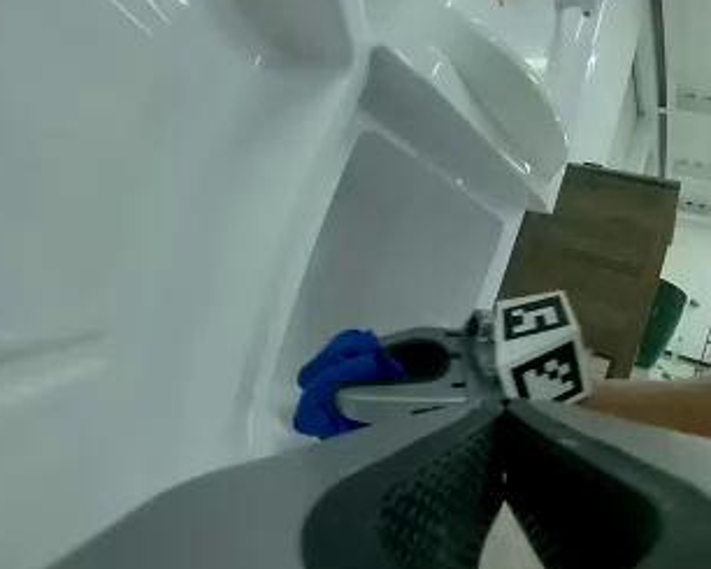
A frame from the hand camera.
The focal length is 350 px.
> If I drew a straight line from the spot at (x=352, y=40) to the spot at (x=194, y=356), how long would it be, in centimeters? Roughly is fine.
15 centimetres.
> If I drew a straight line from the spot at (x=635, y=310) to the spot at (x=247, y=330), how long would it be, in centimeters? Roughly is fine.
96 centimetres.
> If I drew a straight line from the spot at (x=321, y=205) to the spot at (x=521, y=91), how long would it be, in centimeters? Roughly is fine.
15 centimetres.
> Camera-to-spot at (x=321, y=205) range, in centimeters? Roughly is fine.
20 centimetres.
